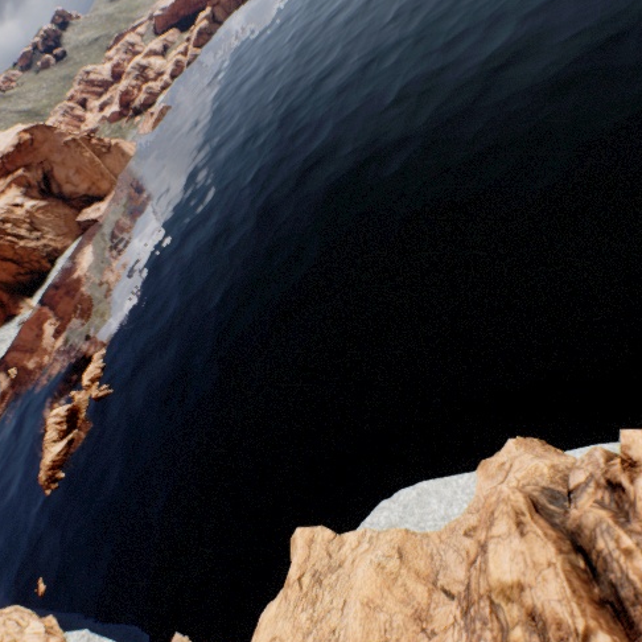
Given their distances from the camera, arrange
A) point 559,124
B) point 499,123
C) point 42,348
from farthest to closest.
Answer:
1. point 42,348
2. point 499,123
3. point 559,124

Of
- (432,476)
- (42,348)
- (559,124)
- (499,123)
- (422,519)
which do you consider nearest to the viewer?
(422,519)

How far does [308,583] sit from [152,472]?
67.2 ft

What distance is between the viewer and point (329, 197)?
1664 inches

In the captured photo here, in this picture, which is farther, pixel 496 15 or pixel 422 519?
pixel 496 15

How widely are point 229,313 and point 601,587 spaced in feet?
119

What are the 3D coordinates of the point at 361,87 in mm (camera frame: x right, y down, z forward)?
(4610, -28009, 50805)

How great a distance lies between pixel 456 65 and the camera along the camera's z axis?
4193 centimetres

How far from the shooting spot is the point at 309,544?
926 inches

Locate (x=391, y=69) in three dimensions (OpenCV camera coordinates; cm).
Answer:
(790, -2898, 4893)

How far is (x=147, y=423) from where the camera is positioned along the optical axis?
3947 cm

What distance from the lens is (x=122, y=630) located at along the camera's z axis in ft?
93.5

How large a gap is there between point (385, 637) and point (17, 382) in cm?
7089

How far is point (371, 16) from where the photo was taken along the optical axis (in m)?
60.5

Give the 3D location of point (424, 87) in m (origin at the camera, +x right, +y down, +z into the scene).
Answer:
(10.20, -23.45, 42.97)

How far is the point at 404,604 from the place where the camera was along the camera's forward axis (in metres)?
16.8

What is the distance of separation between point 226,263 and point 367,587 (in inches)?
1417

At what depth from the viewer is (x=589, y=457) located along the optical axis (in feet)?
42.8

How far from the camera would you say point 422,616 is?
15.9 meters

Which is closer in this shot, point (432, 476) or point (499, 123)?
point (432, 476)

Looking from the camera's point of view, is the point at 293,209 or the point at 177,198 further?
the point at 177,198

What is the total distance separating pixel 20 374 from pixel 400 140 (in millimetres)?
67185

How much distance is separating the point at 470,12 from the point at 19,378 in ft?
261
